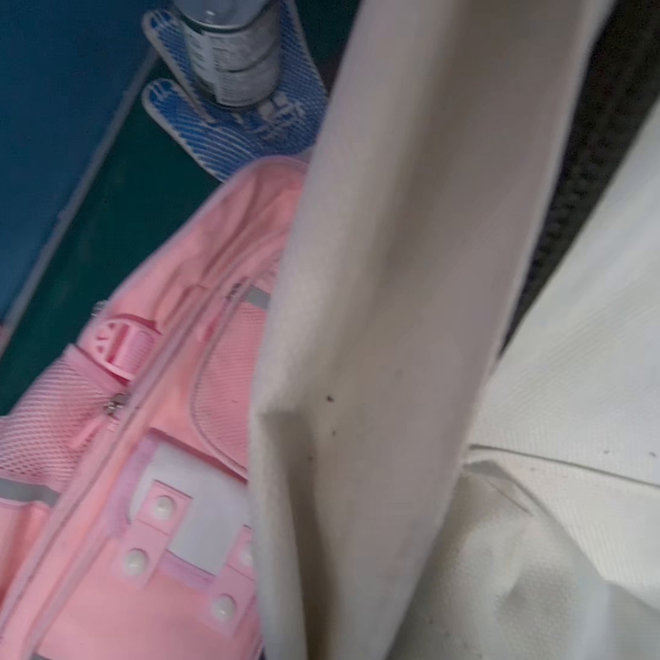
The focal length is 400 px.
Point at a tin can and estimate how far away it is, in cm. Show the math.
Location: (231, 33)
Edge pixels: (188, 54), (280, 54)
Size in pixels = 280 - 188 = 92 px
True size: about 6.5 cm
Depth = focal length * true size / size in pixels = 400 * 6.5 / 92 = 28.3 cm
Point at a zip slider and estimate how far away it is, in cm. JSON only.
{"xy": [104, 418], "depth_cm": 24.3}
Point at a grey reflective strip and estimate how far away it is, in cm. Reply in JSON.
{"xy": [3, 488], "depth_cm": 23.0}
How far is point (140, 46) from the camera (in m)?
0.33
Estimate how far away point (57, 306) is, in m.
0.31
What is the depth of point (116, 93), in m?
0.32
